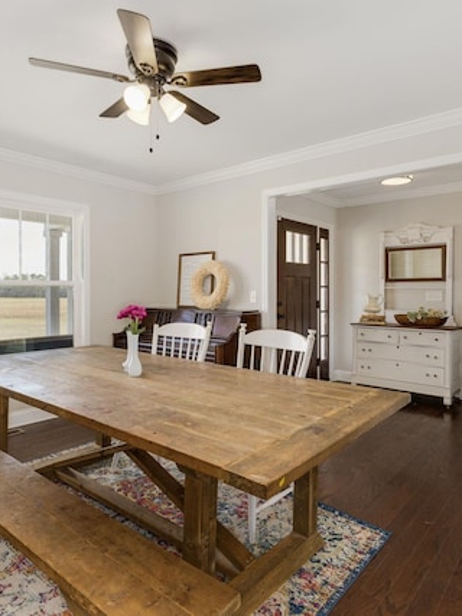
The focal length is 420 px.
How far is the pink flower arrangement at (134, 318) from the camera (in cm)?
218.8
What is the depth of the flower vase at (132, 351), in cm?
214.1
